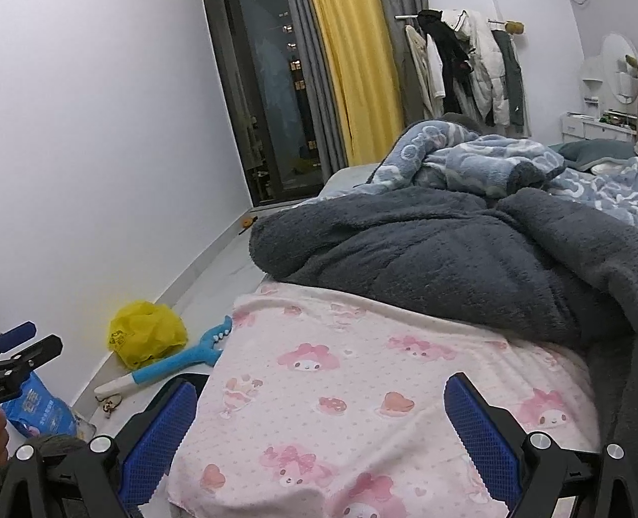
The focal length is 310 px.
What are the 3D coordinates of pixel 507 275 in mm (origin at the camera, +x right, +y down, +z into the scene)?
(223, 14, 318)

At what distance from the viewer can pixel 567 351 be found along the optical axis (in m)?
0.26

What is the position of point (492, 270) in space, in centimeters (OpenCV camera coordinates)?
(20.9, 0.9, 33.1)

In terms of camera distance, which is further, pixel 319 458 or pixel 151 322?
pixel 151 322

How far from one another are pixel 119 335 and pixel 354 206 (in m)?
1.06

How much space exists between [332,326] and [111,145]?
4.560ft

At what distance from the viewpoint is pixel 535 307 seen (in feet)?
0.92

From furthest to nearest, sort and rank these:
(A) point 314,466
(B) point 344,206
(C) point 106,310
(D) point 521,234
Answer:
(C) point 106,310 > (B) point 344,206 > (D) point 521,234 > (A) point 314,466

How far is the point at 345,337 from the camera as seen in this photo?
1.214 ft

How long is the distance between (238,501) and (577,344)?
0.39 m

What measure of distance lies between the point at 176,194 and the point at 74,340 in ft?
3.37

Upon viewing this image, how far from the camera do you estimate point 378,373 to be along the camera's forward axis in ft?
1.00

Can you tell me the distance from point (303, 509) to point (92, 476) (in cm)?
19.8

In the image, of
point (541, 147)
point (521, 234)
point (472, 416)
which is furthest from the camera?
point (541, 147)

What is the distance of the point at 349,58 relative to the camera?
1739mm

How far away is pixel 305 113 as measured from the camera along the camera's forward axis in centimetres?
236.5

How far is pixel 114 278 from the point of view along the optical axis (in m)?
1.14

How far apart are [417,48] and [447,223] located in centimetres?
165.3

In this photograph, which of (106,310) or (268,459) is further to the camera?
(106,310)

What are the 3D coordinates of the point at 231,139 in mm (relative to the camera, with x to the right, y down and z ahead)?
(-715, -1001, 2371)

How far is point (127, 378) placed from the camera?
3.010 ft

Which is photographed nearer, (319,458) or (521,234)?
(319,458)

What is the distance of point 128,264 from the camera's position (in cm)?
123.6
